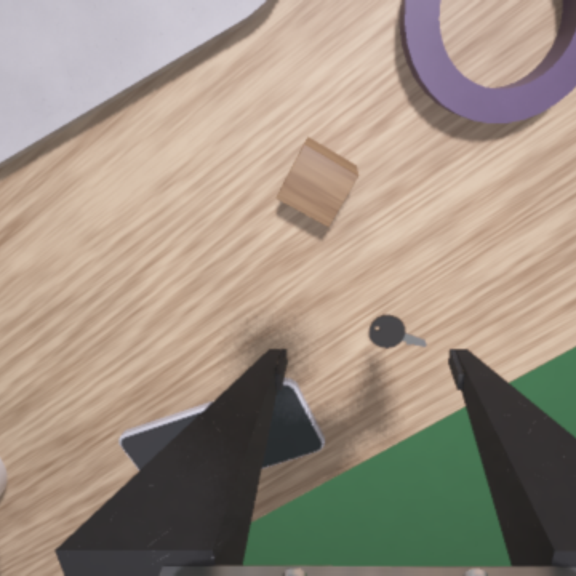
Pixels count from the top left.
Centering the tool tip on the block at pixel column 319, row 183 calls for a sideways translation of 1.0 inches to the left.
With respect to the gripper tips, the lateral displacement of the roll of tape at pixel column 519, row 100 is 3.5 inches to the right.
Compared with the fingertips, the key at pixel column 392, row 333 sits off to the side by 1.0 inches to the right.
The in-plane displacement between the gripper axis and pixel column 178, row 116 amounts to 4.5 inches to the left and 3.1 inches up.
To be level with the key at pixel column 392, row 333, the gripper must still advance 5.9 inches.
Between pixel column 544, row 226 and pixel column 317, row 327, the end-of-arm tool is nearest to pixel column 317, row 327.
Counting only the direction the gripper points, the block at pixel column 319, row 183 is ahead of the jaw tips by 4.5 inches.
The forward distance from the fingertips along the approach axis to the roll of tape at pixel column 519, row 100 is 5.1 inches.
